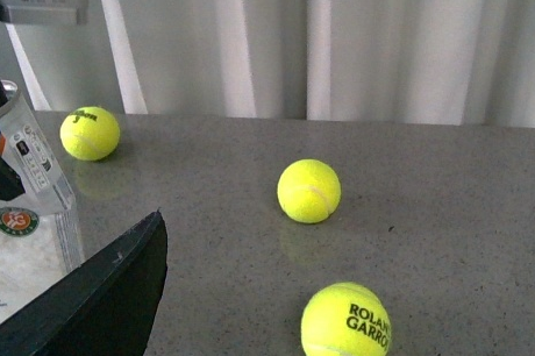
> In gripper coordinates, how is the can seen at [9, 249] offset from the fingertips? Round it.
left: 19 centimeters, down: 14 centimeters, forward: 13 centimeters
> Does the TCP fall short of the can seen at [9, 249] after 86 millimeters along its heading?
yes
